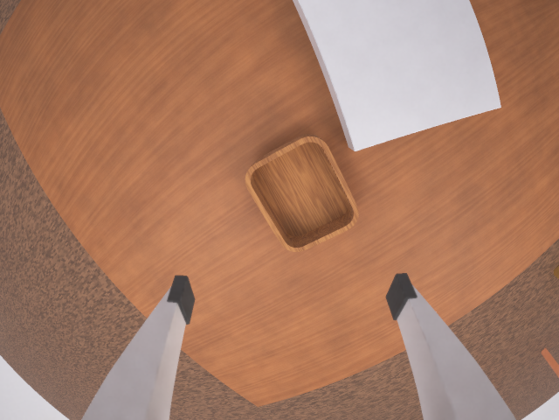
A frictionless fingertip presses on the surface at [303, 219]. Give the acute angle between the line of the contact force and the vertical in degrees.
0

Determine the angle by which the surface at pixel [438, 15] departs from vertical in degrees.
90

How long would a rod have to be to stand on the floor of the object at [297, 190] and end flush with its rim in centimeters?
3

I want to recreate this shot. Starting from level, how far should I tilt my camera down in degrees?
70

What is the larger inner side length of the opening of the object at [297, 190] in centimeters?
9

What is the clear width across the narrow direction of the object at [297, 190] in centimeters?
7

